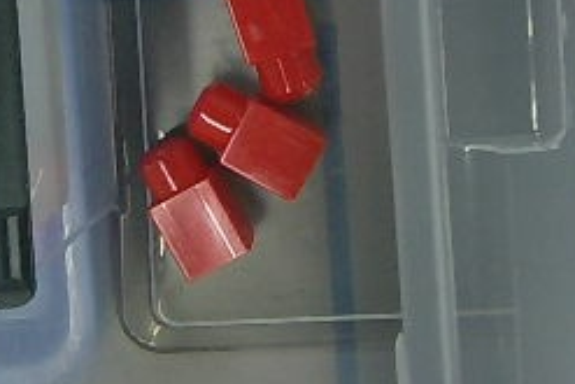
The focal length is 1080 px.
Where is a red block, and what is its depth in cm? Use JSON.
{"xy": [259, 140], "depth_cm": 45.7}
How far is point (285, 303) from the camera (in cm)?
48.1
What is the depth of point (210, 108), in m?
0.460
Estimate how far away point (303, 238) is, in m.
0.477
